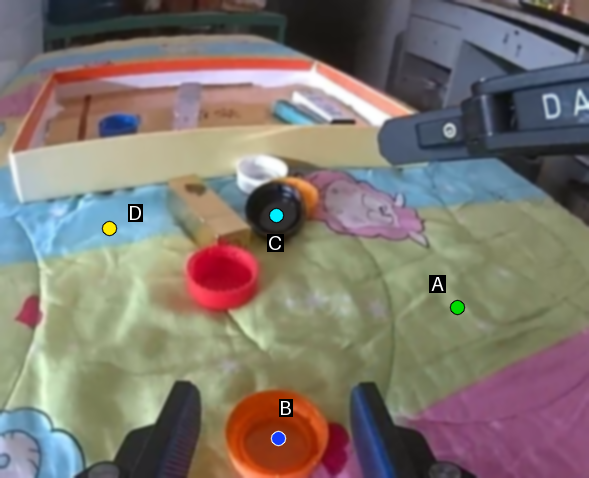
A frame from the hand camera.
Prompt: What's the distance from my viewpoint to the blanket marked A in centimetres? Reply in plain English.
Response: I'd estimate 18.9 cm.

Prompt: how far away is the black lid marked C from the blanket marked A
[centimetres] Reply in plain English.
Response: Around 10.1 cm.

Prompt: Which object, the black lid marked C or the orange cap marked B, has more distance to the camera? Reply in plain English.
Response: the black lid

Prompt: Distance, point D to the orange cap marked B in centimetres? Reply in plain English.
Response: Estimated: 14.2 cm.

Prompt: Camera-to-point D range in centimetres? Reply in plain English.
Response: It's about 20.5 cm away.

